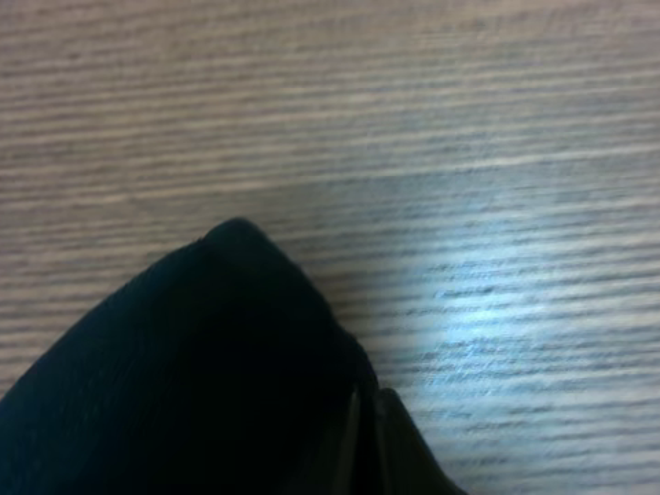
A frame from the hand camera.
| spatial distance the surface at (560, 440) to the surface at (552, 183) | 62mm. |
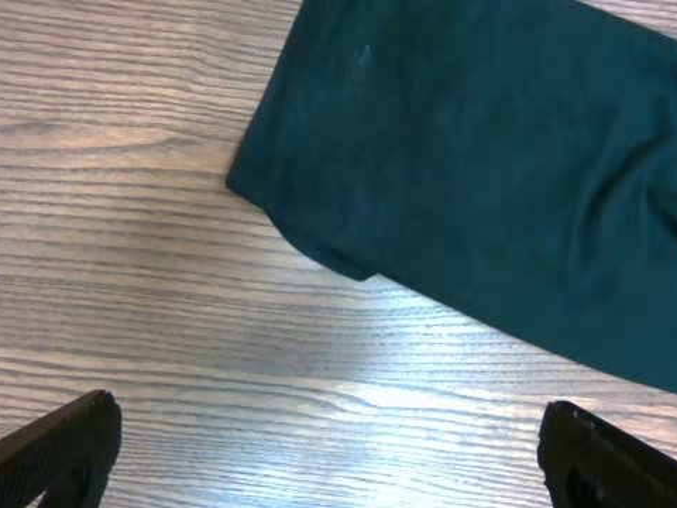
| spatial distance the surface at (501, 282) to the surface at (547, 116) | 94mm. |
